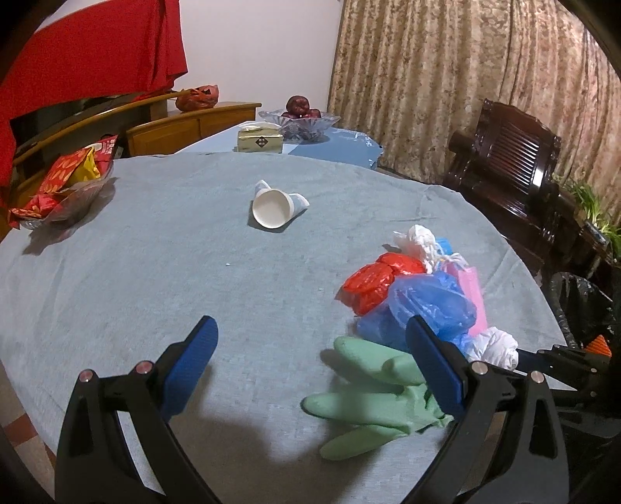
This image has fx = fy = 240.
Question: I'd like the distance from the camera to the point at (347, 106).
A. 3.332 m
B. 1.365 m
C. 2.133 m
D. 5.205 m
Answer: C.

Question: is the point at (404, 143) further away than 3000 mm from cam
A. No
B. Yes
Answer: A.

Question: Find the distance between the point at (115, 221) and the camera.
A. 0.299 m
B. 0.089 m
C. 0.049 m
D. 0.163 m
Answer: A.

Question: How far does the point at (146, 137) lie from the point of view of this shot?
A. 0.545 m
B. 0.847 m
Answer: B.

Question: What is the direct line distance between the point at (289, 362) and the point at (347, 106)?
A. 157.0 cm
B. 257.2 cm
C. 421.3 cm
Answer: B.

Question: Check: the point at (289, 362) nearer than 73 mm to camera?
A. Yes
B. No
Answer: B.

